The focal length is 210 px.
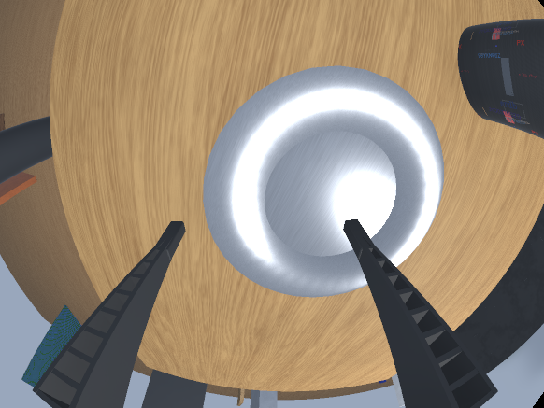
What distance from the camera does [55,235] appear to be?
992mm

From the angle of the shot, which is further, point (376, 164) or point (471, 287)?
point (471, 287)

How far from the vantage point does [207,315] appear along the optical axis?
19.1 centimetres

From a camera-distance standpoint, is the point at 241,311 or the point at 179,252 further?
the point at 241,311

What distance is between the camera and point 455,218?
0.139m

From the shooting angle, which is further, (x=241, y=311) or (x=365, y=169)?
(x=241, y=311)

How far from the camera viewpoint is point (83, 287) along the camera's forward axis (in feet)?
4.124

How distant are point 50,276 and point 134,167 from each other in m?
2.697

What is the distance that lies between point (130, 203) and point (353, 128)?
155 mm

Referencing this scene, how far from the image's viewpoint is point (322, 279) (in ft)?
0.484

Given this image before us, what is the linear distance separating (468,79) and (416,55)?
42 mm

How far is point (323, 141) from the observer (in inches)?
4.28

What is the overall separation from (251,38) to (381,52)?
7.3 cm

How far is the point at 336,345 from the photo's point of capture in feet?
0.757

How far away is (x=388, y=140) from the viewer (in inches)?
4.11

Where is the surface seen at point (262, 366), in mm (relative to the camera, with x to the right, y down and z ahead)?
(-13, 256, 265)

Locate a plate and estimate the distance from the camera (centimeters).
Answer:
(322, 179), 11.9 centimeters

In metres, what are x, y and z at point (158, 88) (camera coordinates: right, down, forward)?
(-0.064, -0.066, 0.096)
